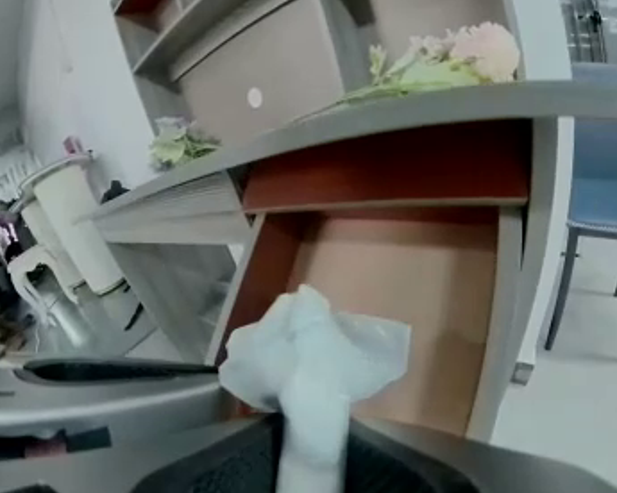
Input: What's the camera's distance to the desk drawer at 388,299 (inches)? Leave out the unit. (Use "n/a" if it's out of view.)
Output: 8.1
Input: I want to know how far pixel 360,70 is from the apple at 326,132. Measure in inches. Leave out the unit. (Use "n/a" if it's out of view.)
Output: n/a
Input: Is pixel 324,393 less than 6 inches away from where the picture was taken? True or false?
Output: True
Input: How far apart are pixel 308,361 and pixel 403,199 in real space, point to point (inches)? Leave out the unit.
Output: 4.2
